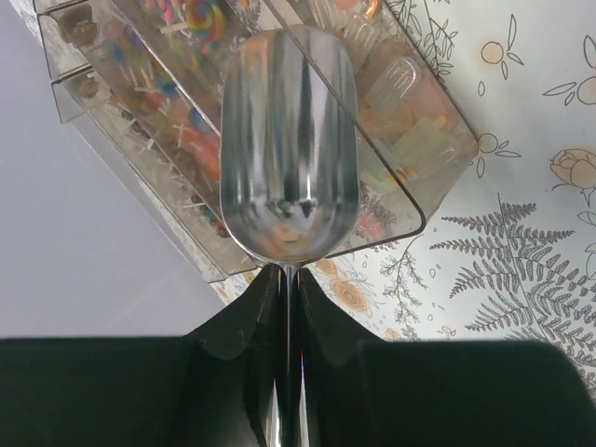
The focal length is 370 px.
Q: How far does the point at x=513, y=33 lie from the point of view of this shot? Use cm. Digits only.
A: 13.1
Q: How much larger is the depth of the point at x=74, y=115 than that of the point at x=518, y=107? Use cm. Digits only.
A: 22.2
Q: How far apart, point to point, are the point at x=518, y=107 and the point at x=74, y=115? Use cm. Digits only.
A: 38.8
